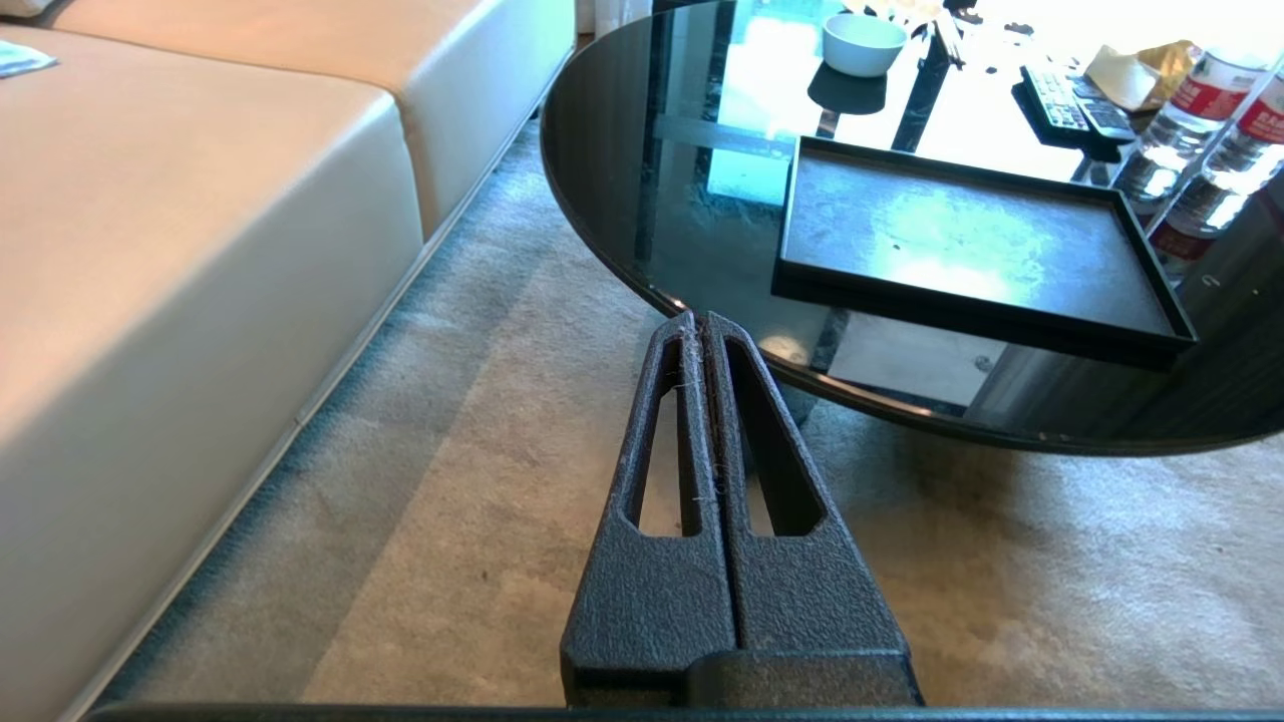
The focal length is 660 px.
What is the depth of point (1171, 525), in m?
0.955
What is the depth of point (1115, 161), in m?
0.796
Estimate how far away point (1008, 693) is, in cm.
78.6
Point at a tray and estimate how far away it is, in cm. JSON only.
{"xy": [978, 252], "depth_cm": 62.7}
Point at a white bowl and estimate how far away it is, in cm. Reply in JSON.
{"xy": [863, 43], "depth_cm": 96.2}
